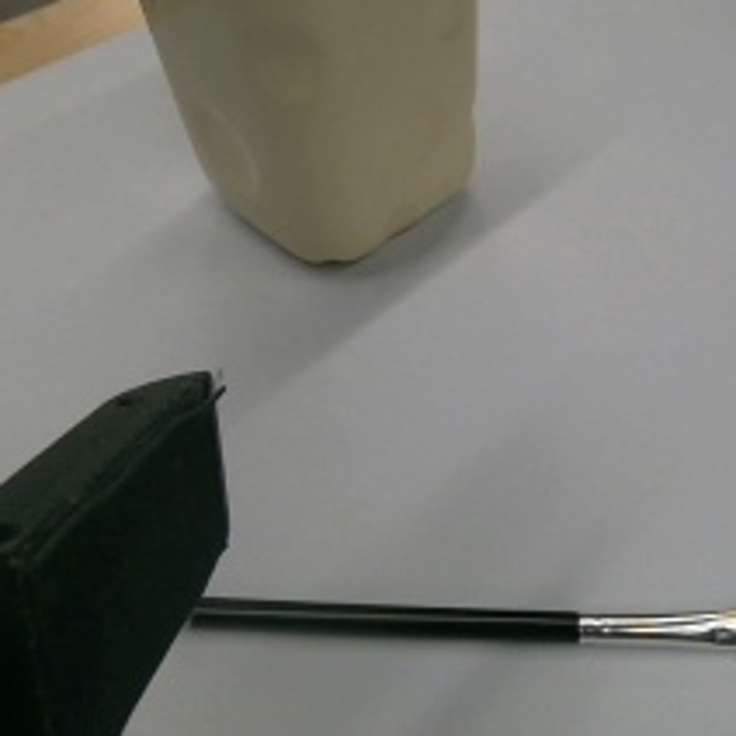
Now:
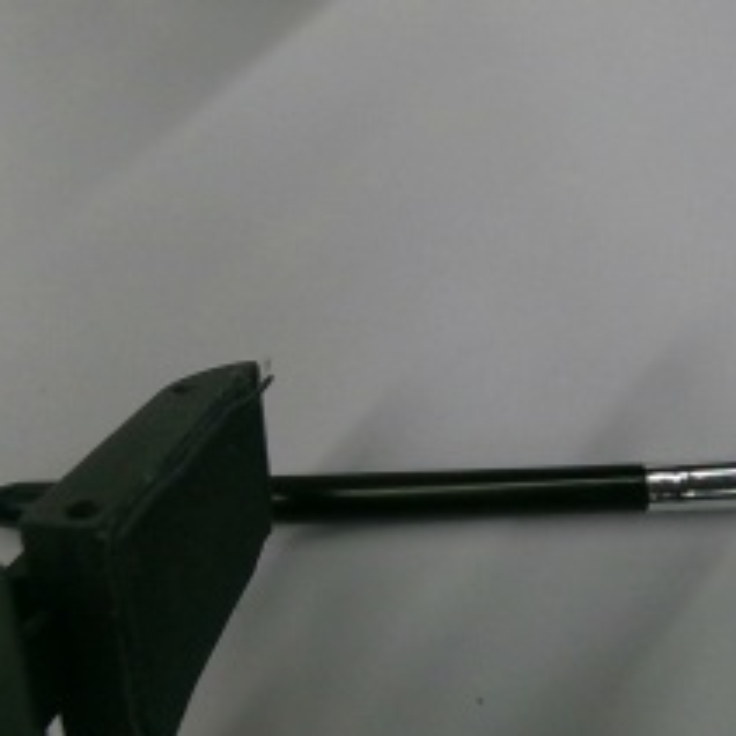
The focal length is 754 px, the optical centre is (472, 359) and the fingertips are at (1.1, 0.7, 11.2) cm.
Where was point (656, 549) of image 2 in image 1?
[590, 669]
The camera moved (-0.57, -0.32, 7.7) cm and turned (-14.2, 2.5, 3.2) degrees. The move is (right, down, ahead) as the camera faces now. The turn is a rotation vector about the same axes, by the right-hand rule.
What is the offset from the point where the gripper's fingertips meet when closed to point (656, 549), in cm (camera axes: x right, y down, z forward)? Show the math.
Match in image 1: (590, 669)
Lens distortion: small
Without the rotation = (590, 669) rotated by (14.2, -2.5, -3.2) degrees = (561, 460)
Disparity in x = 561 - 656 = -95 px
Pixels from centre = 561 - 472 = 89 px
Depth = (focal length * move right - pixels from centre * move ahead) / disparity = (754 * (-0.57) - 89 * 7.7) / (-95) = (-429.78 - 685.3) / (-95) = -1115.08 / (-95) = 11.7 cm
Right of the camera = (x - centre x) * depth / focal length = (656 - 472) * 11.7 / 754 = 2.9 cm
Down from the camera = (y - centre y) * depth / focal length = (549 - 359) * 11.7 / 754 = 2.9 cm
Offset = (right, down, depth) - fingertips = (2.9, 2.9, 11.7) - (1.1, 0.7, 11.2) = (1.8, 2.2, 0.5) cm
Between the fingers? no
